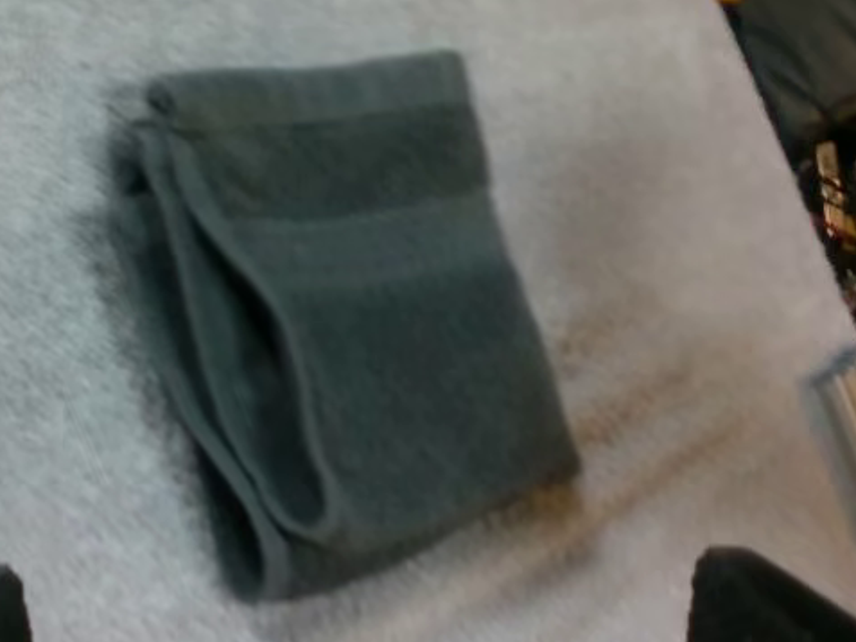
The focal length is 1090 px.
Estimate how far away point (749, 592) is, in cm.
8.9
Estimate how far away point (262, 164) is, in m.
0.342
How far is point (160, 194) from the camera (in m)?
0.330
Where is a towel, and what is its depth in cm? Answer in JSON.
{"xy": [347, 307], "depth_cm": 34.0}
